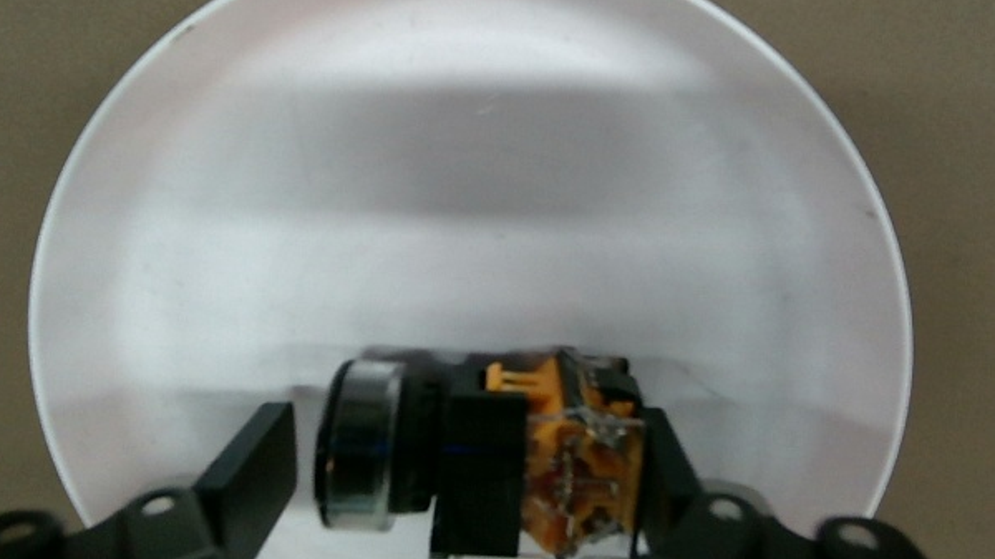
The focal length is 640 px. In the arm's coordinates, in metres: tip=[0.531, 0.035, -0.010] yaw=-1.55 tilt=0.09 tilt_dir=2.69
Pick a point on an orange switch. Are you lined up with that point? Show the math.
Orange switch: pixel (483, 466)
Going straight down, the gripper lands at: (469, 428)
Offset right in the picture ≈ 0.006 m
Offset up in the picture ≈ 0.011 m (measured in the arm's xy plane; from this camera angle, the point appears below the landing spot)
Picture right, in the arm's axes = (cos(yaw), sin(yaw)) = (cos(-1.55), sin(-1.55)) = (0.021, -1.000)
Picture up, in the arm's axes = (-sin(yaw), cos(yaw)) = (1.000, 0.021)
Move = offset right · picture right + offset up · picture up = 0.006 · (0.021, -1.000) + 0.011 · (1.000, 0.021) = (0.011, -0.006) m
New position = tip + move = (0.531, 0.035) + (0.011, -0.006) = (0.542, 0.029) m
Length of the move = √(0.011² + (-0.006)²) = 0.013 m
Lined up (within 0.02 m)? 0.013 < 0.02, so yes
